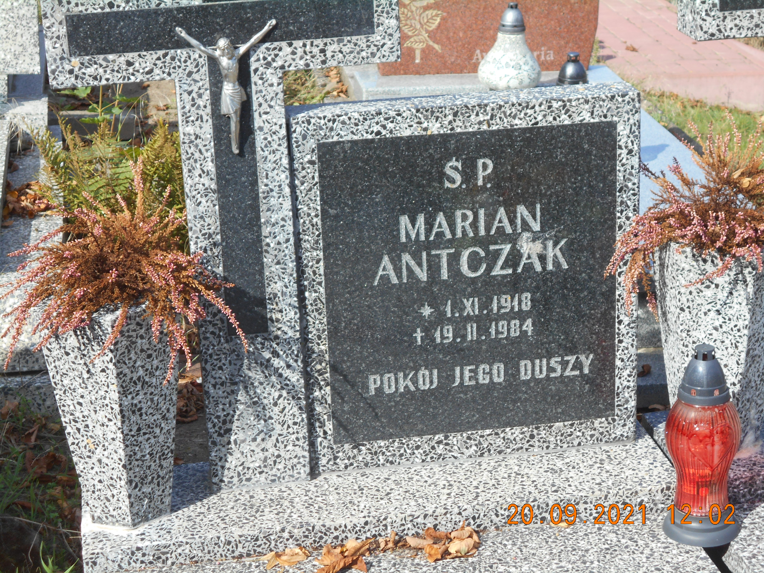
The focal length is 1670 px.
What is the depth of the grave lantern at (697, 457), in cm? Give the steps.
Edges: (703, 344), (701, 547)
Physical size ~ 26.0 cm
Size in pixels = sqrt((703 - 701)**2 + (547 - 344)**2) = 203 px
Depth = focal length * physical size / size in pixels = 1670 * 26.0 / 203 = 213.9 cm
